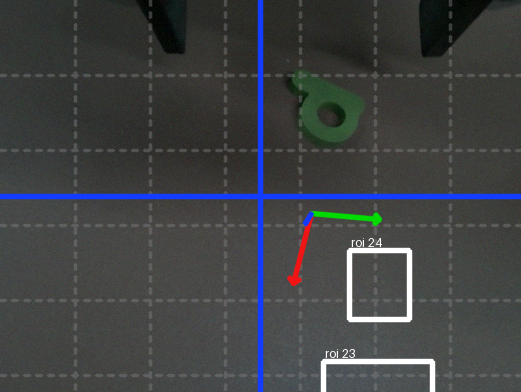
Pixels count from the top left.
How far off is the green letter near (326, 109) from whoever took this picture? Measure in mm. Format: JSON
{"answer_mm": 171}
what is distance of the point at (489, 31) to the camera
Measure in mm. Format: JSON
{"answer_mm": 182}
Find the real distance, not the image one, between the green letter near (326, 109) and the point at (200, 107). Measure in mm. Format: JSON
{"answer_mm": 52}
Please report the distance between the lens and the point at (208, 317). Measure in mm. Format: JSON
{"answer_mm": 155}
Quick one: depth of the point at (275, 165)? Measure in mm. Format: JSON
{"answer_mm": 167}
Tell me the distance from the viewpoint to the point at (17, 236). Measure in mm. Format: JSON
{"answer_mm": 157}
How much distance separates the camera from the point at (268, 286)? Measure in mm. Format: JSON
{"answer_mm": 159}
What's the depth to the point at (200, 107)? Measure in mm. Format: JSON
{"answer_mm": 169}
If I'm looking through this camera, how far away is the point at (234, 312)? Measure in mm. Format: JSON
{"answer_mm": 156}
